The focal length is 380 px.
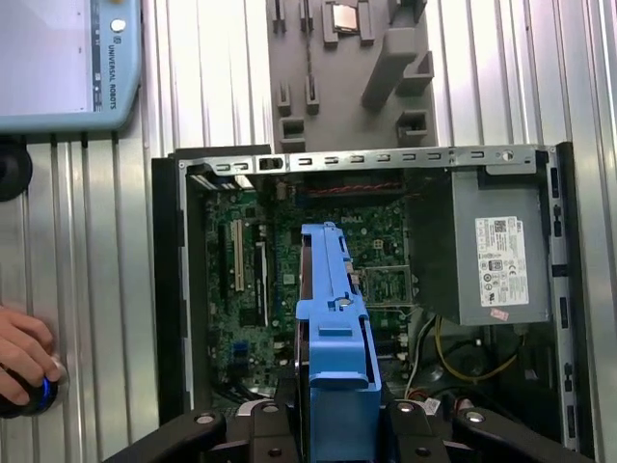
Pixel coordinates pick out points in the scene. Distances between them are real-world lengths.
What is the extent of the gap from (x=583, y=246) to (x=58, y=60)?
712 mm

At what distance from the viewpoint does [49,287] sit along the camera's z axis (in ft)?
1.60

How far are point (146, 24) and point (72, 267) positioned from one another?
33.3cm

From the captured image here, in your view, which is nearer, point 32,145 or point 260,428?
point 260,428

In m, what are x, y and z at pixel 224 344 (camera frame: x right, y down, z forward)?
(-0.099, 0.132, 0.464)

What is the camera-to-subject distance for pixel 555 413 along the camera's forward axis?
327 millimetres

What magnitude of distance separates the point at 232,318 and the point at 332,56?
0.36 meters

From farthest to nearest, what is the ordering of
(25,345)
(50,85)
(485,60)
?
(485,60), (50,85), (25,345)

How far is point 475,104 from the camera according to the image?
1.655 feet

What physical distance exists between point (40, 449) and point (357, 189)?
1.674 feet

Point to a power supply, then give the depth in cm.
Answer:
(493,251), 33.4 cm

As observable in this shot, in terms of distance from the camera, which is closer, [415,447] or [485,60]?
[415,447]

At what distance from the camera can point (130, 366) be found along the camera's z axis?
1.585 feet

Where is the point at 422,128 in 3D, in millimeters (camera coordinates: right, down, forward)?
(142, -131, 465)

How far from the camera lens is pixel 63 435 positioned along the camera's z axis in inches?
18.84

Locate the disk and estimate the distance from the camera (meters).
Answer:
(332, 318), 0.133 meters

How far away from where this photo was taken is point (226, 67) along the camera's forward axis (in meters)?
0.50

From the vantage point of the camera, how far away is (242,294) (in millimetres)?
467

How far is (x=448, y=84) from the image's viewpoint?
19.93 inches
